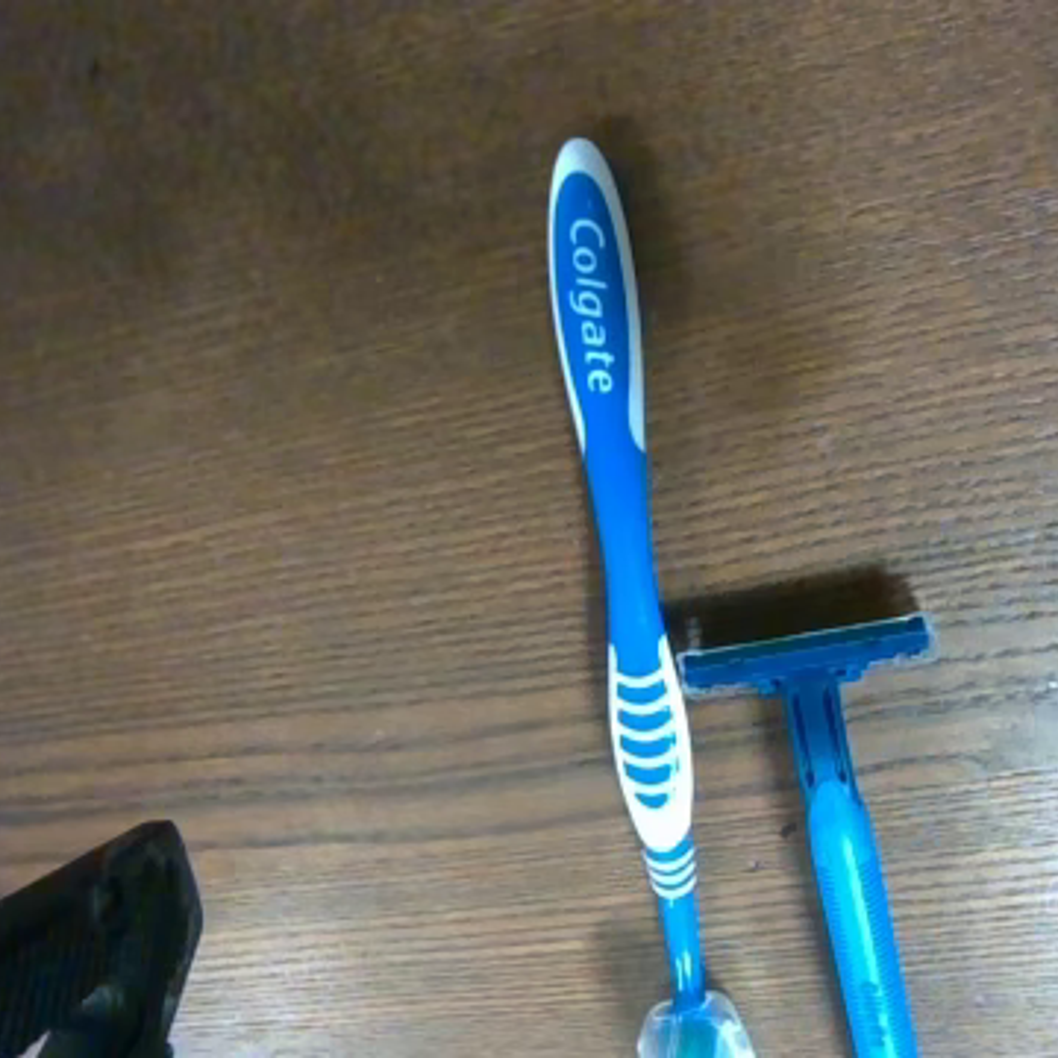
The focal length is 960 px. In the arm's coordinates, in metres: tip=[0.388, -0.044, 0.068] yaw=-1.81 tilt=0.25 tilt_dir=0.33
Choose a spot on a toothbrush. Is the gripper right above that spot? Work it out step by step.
Toothbrush: at (642, 680)
Spot straight below the gripper: (705, 650)
Offset right in the picture ≈ -0.010 m
Offset up in the picture ≈ -0.005 m
Picture right, in the arm's axes = (cos(yaw), sin(yaw)) = (cos(-1.81), sin(-1.81)) = (-0.237, -0.972)
Picture up, in the arm's axes = (-sin(yaw), cos(yaw)) = (0.972, -0.237)
Move = offset right * picture right + offset up * picture up = -0.010 * (-0.237, -0.972) + (-0.005) * (0.972, -0.237) = (-0.002, 0.011) m
Goal = tip + move = (0.388, -0.044) + (-0.002, 0.011) = (0.386, -0.033) m
Distance to move = sqrt((-0.002)^2 + 0.011^2) = 0.011 m
Lined up (within 0.02 m)? 0.011 < 0.02, so yes
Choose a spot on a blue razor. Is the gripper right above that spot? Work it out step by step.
Blue razor: at (797, 665)
Spot straight below the gripper: (705, 650)
Offset right in the picture ≈ 0.015 m
Offset up in the picture ≈ -0.002 m
Picture right, in the arm's axes = (cos(yaw), sin(yaw)) = (cos(-1.81), sin(-1.81)) = (-0.237, -0.972)
Picture up, in the arm's axes = (-sin(yaw), cos(yaw)) = (0.972, -0.237)
Move = offset right * picture right + offset up * picture up = 0.015 * (-0.237, -0.972) + (-0.002) * (0.972, -0.237) = (-0.005, -0.014) m
Goal = tip + move = (0.388, -0.044) + (-0.005, -0.014) = (0.383, -0.058) m
Distance to move = sqrt((-0.005)^2 + (-0.014)^2) = 0.015 m
Lined up (within 0.02 m)? 0.015 < 0.02, so yes
